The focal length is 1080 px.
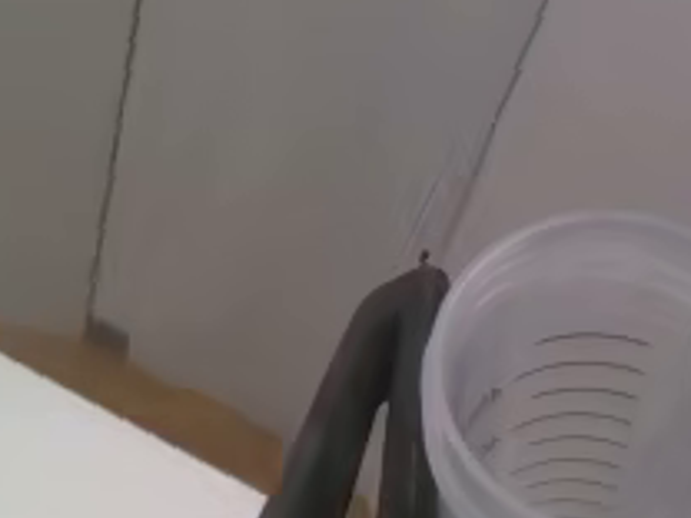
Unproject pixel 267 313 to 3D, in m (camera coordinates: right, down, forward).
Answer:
(-0.088, 0.067, 1.310)

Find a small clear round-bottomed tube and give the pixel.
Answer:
(602,469)

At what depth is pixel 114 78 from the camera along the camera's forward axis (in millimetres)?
1246

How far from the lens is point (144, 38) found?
3.965 feet

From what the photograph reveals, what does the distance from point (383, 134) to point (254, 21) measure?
17.2 centimetres

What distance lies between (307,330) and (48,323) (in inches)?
14.80

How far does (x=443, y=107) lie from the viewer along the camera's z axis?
1101mm

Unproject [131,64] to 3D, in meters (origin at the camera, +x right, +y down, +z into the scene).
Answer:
(-0.226, -0.207, 1.234)

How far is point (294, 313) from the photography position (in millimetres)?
1294

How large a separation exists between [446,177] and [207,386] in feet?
1.53

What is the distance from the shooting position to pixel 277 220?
1245mm

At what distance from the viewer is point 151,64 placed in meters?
1.22

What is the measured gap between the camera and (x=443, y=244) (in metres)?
1.18

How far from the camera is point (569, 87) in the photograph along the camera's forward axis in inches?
38.67
